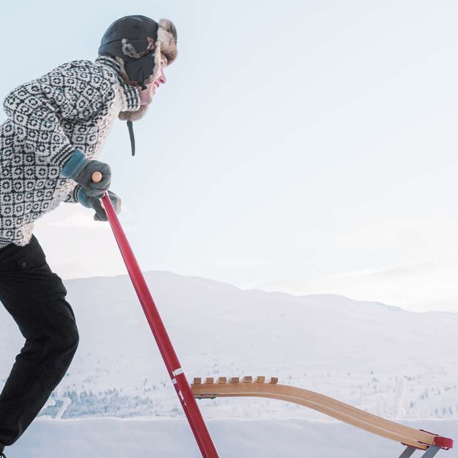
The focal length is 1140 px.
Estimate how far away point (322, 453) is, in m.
3.773
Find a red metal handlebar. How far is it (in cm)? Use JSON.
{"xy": [172, 357], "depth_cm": 341.9}
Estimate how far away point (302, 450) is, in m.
3.773
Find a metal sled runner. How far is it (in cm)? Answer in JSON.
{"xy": [197, 423], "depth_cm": 335.7}
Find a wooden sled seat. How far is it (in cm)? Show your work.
Location: (316, 404)
Endpoints: (193, 377), (450, 442)
Size in the image = √((450 − 193)² + (442 − 377)²) = 265 px
True size ≈ 76.0 cm
Depth = focal length × true size / size in the image = 1140 × 76.0 / 265 = 326.9 cm
